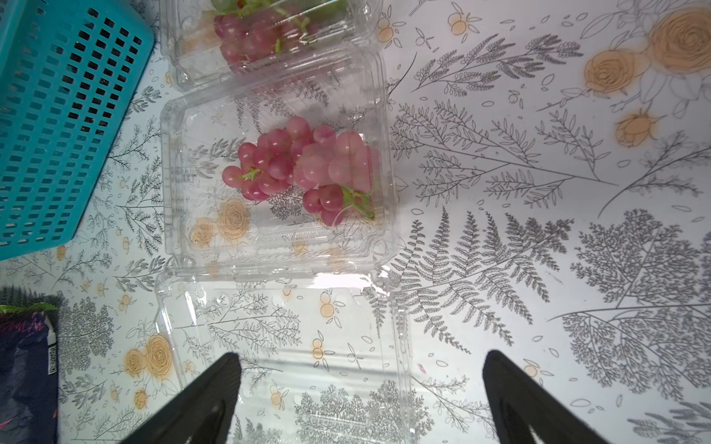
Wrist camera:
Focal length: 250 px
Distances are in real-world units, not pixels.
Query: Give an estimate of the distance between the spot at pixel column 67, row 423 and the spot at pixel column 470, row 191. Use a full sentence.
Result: The direct distance between the spot at pixel column 67, row 423 and the spot at pixel column 470, row 191 works out to 546 millimeters.
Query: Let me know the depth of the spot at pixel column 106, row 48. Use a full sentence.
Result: The z-distance from the camera to the spot at pixel column 106, row 48 is 256 millimeters.
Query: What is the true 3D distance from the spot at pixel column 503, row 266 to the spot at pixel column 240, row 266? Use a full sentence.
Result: As the crow flies, the spot at pixel column 503, row 266 to the spot at pixel column 240, row 266 is 233 millimeters.
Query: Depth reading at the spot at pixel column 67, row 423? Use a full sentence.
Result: The distance from the camera to the spot at pixel column 67, row 423 comes out to 320 millimeters.
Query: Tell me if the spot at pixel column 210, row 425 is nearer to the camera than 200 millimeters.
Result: Yep.
